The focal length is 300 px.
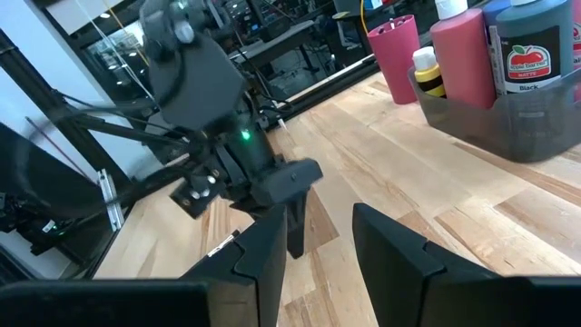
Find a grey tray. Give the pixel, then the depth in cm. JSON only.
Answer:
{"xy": [536, 128], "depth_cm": 27.1}

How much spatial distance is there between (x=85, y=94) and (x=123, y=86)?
16.07 inches

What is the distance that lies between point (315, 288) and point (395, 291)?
22.9 centimetres

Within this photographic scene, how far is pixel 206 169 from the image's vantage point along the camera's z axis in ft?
0.918

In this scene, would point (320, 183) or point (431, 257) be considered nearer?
point (431, 257)

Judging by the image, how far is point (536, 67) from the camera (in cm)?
25.1

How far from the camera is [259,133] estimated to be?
0.295 m

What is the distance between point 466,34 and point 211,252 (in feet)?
1.304

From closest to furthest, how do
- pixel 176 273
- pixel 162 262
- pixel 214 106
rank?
pixel 214 106, pixel 176 273, pixel 162 262

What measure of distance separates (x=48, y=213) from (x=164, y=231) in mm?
486

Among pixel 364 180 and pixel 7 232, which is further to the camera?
pixel 7 232

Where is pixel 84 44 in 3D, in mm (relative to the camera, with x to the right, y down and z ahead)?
(-2463, -1401, 3363)

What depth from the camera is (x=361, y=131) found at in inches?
20.23

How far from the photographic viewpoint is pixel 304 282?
29.5 centimetres

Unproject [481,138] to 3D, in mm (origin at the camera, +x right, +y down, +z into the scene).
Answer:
(209, -30, 332)

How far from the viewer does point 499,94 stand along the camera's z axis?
0.976ft

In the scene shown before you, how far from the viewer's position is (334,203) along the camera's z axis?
0.380 meters

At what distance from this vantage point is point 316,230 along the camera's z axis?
35.3cm
